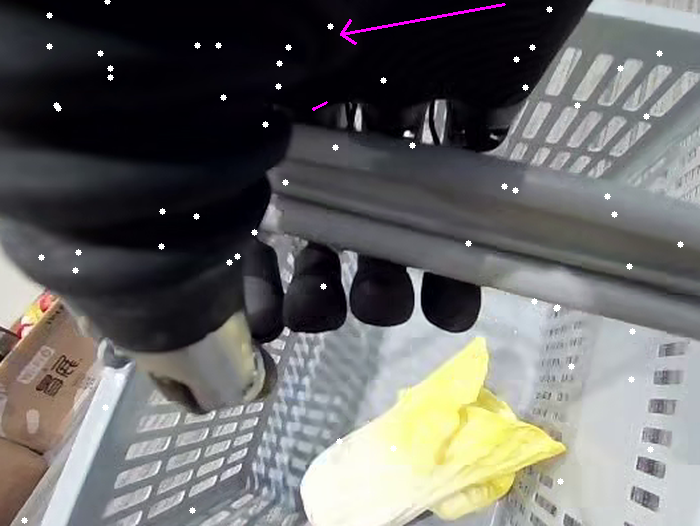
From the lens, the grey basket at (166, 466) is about 229 mm away.
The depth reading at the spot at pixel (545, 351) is 342 mm.
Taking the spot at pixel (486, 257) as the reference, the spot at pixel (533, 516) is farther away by 172 mm.
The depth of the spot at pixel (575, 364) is 285 mm.
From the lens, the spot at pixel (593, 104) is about 259 mm away.
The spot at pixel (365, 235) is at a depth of 99 mm.
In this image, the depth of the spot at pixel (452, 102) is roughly 92 mm.
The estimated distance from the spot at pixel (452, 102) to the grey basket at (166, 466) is 247 mm.
